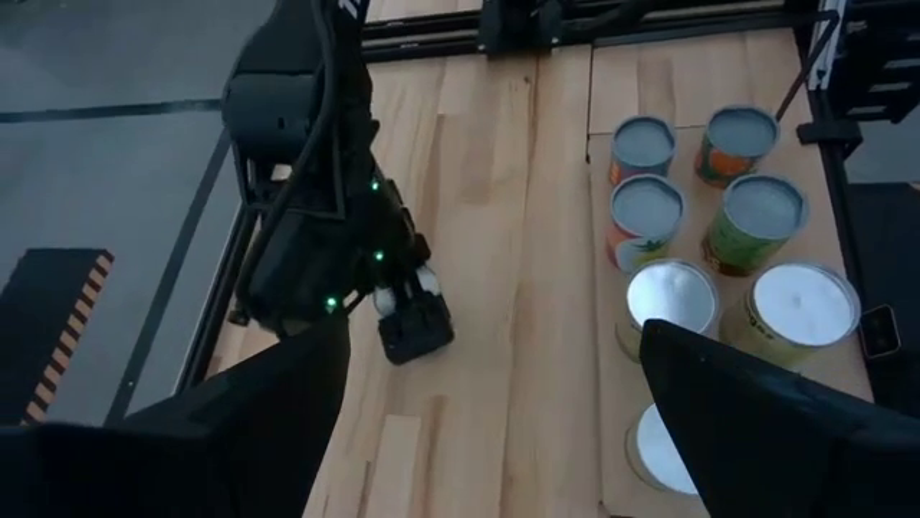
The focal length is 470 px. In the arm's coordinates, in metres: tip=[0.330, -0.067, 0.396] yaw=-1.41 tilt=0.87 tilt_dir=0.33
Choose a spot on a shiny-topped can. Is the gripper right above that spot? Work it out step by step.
Shiny-topped can: pixel (672, 294)
Spot straight below the gripper: (555, 480)
Gap right in the image ~ 0.107 m
Gap up in the image ~ 0.122 m
Image right, in the arm's axes = (cos(yaw), sin(yaw)) = (cos(-1.41), sin(-1.41)) = (0.160, -0.987)
Image up, in the arm's axes = (-sin(yaw), cos(yaw)) = (0.987, 0.160)
Move = gap right * image right + gap up * image up = 0.107 * (0.160, -0.987) + 0.122 * (0.987, 0.160) = (0.138, -0.086) m
Target = tip + move = (0.330, -0.067) + (0.138, -0.086) = (0.468, -0.153) m
Distance to move = sqrt(0.138**2 + (-0.086)**2) = 0.163 m
Lined up (within 0.02 m)? 0.163 >= 0.02, so no
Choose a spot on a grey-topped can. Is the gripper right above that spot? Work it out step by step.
Grey-topped can: pixel (643, 144)
Spot straight below the gripper: (555, 480)
Gap right in the image ~ 0.120 m
Gap up in the image ~ 0.305 m
Image right, in the arm's axes = (cos(yaw), sin(yaw)) = (cos(-1.41), sin(-1.41)) = (0.160, -0.987)
Image up, in the arm's axes = (-sin(yaw), cos(yaw)) = (0.987, 0.160)
Move = gap right * image right + gap up * image up = 0.120 * (0.160, -0.987) + 0.305 * (0.987, 0.160) = (0.320, -0.070) m
Target = tip + move = (0.330, -0.067) + (0.320, -0.070) = (0.650, -0.137) m
Distance to move = sqrt(0.320**2 + (-0.070)**2) = 0.328 m
Lined up (within 0.02 m)? 0.328 >= 0.02, so no
